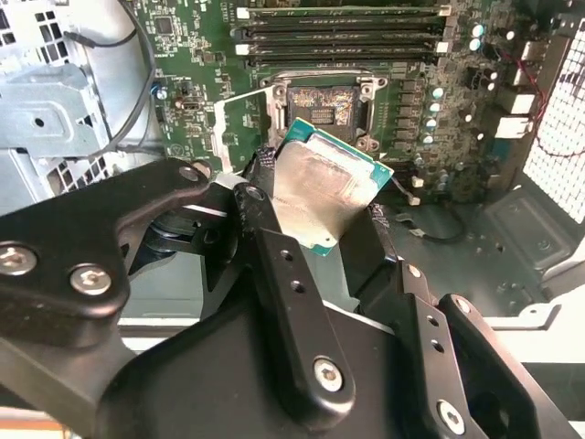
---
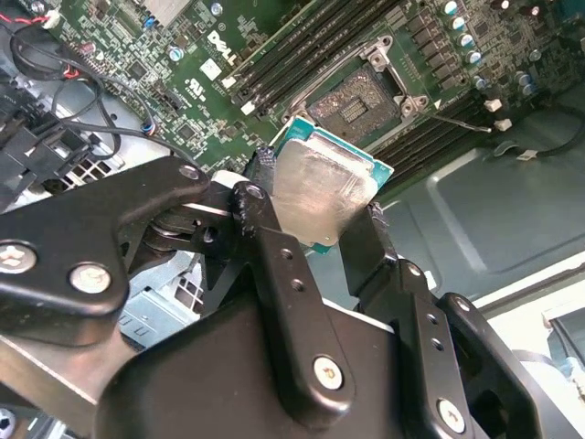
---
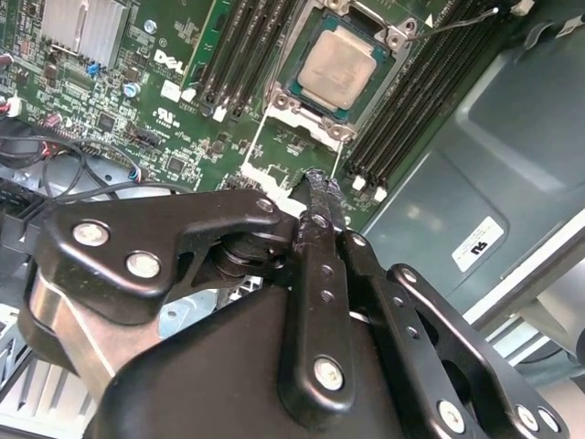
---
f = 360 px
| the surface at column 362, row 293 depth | 10.1 centimeters |
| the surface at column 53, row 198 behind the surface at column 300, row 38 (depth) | 3.9 centimeters |
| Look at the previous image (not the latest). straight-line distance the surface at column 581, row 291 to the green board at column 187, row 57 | 29.7 centimeters |
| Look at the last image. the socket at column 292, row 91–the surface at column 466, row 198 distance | 13.4 centimeters |
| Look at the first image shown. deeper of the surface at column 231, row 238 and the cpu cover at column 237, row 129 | the cpu cover at column 237, row 129 |
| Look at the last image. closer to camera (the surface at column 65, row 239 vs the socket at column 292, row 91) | the surface at column 65, row 239 |
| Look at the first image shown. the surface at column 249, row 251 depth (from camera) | 9.0 centimeters |
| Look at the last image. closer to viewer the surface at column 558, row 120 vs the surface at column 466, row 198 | the surface at column 558, row 120 |
